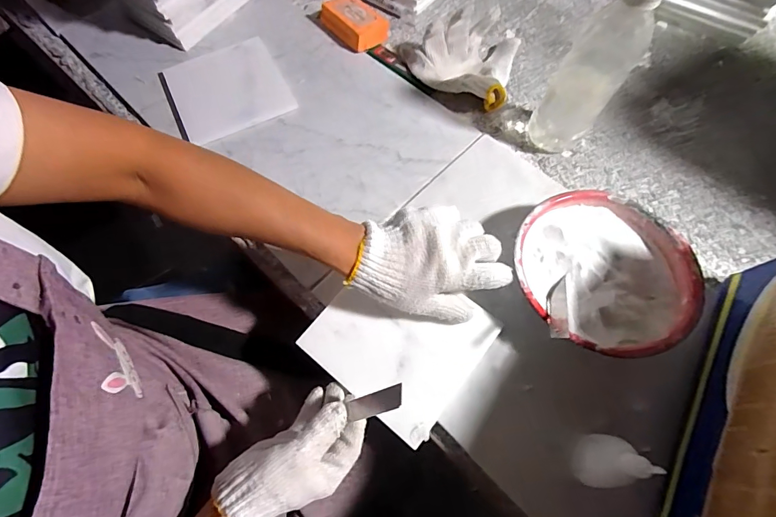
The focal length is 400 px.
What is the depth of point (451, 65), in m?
0.52
